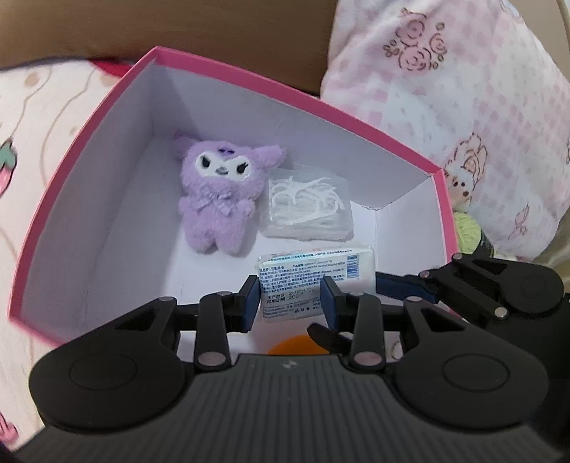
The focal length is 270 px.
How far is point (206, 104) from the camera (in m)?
0.204
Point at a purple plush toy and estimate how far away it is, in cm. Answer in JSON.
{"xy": [222, 176], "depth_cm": 21.5}
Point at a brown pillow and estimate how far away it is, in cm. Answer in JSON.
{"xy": [278, 39], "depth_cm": 25.7}
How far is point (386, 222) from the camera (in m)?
0.299
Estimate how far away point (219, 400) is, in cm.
4.7
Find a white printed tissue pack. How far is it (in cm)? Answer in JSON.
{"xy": [289, 277], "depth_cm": 15.4}
